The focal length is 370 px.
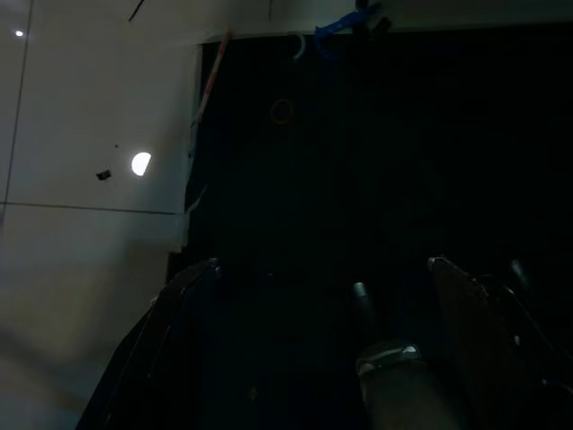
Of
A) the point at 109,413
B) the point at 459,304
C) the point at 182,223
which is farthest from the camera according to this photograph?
the point at 182,223

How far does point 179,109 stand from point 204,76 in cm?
8.6

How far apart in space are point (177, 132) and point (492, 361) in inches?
29.74

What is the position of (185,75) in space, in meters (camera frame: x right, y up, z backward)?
(-0.220, 0.290, -0.762)

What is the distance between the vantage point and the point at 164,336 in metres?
0.070

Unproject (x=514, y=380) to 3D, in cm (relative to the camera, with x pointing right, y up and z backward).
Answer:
(4.3, -3.2, -6.9)

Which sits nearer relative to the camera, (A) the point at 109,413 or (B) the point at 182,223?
(A) the point at 109,413

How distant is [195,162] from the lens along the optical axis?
74.1 centimetres

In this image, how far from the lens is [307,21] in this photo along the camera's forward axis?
737 mm

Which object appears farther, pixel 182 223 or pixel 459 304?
pixel 182 223

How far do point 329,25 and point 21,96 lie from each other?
73.6 cm

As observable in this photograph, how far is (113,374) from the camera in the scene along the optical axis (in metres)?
0.064

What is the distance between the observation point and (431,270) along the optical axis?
11.8 cm

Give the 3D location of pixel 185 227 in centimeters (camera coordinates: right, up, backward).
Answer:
(-20.9, -2.7, -72.5)

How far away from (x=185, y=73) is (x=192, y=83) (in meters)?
0.028

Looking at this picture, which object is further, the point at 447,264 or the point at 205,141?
the point at 205,141

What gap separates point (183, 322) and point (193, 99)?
0.741 meters

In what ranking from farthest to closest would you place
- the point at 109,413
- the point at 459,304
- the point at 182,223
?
the point at 182,223
the point at 459,304
the point at 109,413

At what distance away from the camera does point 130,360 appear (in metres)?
0.065

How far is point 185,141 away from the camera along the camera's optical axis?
0.744 metres

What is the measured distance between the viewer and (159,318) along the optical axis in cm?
7.5

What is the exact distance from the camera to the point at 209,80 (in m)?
0.742
